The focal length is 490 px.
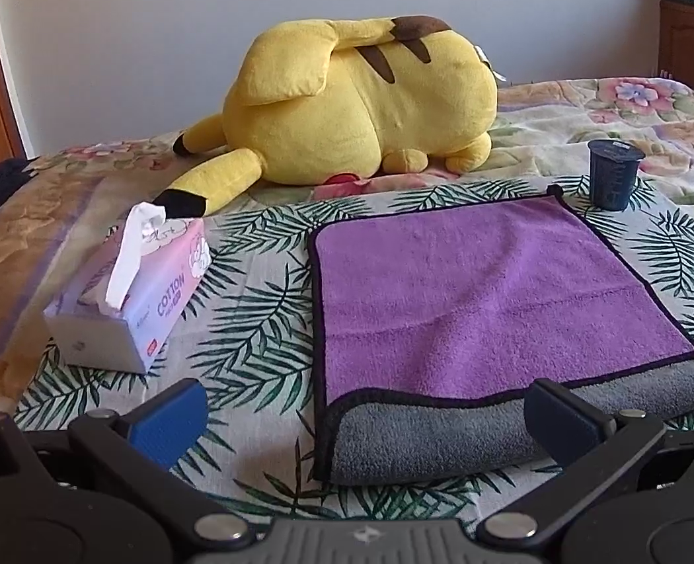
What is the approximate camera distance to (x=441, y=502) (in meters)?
0.230

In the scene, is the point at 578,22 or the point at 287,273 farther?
the point at 578,22

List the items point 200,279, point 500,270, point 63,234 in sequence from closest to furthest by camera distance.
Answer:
point 500,270
point 200,279
point 63,234

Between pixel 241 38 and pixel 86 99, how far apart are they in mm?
582

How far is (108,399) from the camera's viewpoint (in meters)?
0.312

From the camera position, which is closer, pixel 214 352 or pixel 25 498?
pixel 25 498

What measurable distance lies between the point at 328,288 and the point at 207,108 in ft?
4.360

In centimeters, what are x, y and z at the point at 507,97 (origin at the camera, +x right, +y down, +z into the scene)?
(29.3, -33.9, 82.6)

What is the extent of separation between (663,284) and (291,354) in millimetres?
311

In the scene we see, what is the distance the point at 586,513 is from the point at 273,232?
17.80 inches

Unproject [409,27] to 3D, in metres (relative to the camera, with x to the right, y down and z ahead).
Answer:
(0.078, -0.329, 0.572)

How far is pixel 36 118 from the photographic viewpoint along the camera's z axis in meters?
1.442

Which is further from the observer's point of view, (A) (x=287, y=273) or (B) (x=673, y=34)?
(B) (x=673, y=34)

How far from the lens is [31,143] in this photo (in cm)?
149.1

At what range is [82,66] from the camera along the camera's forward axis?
136.6 cm

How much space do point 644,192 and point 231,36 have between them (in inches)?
51.72

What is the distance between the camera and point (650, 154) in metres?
0.634

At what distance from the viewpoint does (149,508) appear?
0.216ft

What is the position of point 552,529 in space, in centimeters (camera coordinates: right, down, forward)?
(2.8, 3.5, 5.8)

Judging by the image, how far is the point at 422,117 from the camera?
593 millimetres

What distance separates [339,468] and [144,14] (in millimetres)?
1560

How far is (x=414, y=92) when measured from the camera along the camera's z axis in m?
0.583

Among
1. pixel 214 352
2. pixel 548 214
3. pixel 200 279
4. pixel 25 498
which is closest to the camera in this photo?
pixel 25 498
